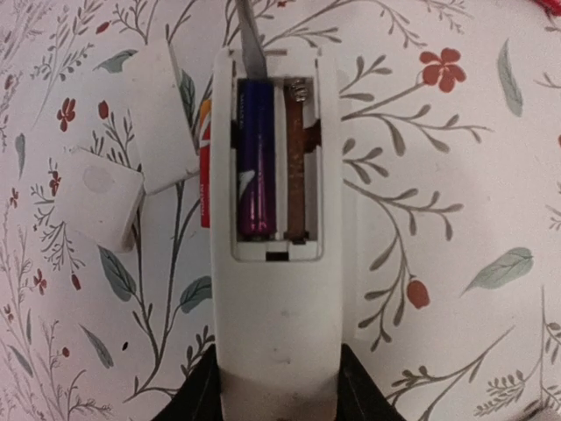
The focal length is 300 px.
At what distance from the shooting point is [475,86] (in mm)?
84

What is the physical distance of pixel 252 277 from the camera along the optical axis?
0.075m

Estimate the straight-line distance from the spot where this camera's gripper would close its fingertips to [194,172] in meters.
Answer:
0.071

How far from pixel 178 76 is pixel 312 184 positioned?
7.3 centimetres

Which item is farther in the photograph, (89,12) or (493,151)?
(89,12)

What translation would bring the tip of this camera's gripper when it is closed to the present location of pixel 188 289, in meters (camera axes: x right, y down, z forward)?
(-0.034, -0.021, 0.013)

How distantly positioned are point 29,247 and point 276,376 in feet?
0.505

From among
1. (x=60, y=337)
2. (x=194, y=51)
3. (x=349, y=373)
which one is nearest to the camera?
(x=349, y=373)

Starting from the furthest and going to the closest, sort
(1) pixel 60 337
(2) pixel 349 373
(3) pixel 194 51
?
(1) pixel 60 337 > (3) pixel 194 51 > (2) pixel 349 373

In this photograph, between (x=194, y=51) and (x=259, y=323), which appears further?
(x=194, y=51)

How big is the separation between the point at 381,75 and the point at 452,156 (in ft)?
0.118

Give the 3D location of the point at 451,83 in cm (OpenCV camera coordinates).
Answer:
(6.0, -4.2, 8.6)

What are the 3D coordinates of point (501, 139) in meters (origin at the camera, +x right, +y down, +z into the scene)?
(0.077, -0.023, 0.082)

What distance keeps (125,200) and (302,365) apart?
3.52 inches

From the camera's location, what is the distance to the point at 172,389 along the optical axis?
11.0 centimetres

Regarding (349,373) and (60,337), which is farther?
(60,337)

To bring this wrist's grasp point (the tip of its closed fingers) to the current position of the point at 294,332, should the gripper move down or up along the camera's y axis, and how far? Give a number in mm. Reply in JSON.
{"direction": "up", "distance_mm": 18}

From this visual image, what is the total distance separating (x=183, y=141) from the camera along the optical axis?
104 millimetres

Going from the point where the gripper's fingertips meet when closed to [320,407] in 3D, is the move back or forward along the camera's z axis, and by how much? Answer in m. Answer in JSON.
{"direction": "back", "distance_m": 0.019}

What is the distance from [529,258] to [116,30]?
0.663 ft

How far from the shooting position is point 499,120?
0.082m

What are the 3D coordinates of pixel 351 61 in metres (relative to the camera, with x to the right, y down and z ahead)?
(0.025, -0.050, 0.093)

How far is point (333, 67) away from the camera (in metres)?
0.077

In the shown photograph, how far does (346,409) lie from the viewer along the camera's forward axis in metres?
0.071

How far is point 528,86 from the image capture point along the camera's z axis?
78mm

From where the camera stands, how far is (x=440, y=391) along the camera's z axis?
87 millimetres

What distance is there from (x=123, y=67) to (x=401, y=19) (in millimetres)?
117
